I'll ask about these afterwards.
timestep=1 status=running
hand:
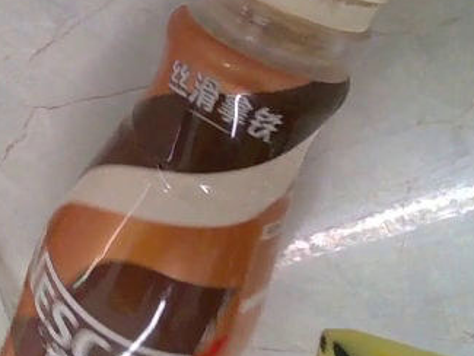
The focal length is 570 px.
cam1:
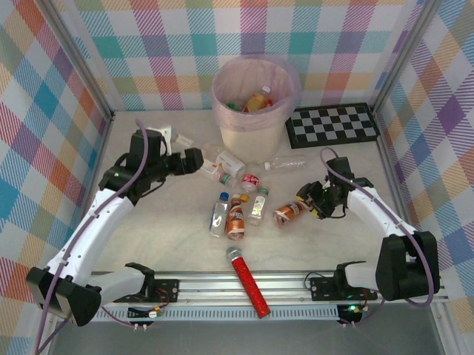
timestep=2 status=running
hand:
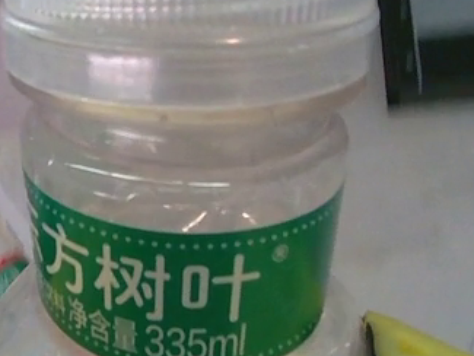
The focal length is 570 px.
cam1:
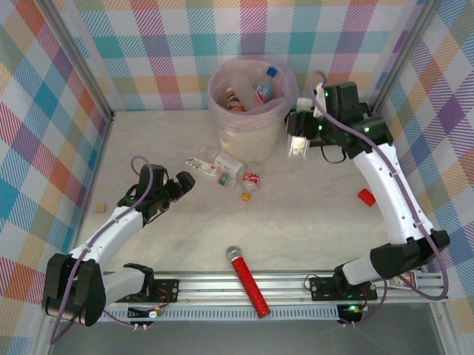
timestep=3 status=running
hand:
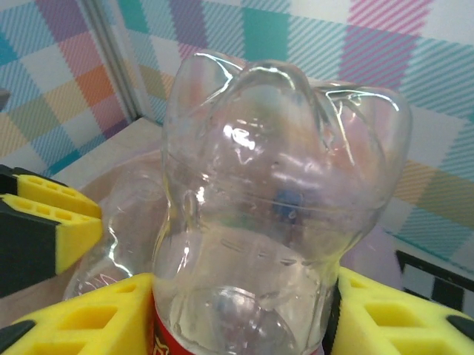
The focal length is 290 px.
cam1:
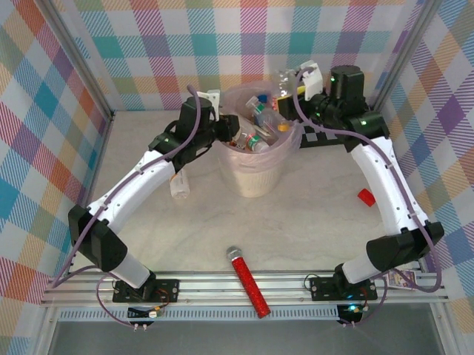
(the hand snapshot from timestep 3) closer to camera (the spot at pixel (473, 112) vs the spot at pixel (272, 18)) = spot at pixel (473, 112)
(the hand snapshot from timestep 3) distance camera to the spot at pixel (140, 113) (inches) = 35.6
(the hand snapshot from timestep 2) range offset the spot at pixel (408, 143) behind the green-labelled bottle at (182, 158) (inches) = 14.3
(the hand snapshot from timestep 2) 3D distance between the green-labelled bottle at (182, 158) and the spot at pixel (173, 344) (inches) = 1.0
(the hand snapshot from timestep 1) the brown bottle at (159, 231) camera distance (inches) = 4.1
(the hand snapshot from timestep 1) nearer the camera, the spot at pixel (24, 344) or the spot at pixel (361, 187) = spot at pixel (24, 344)
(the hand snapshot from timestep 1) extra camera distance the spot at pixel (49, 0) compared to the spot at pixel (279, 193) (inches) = 1.4
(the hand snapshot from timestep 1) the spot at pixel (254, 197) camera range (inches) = 4.3
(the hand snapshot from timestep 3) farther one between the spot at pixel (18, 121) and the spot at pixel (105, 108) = spot at pixel (105, 108)
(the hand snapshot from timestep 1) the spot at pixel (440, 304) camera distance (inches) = 6.0
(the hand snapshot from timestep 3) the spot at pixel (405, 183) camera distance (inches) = 18.6
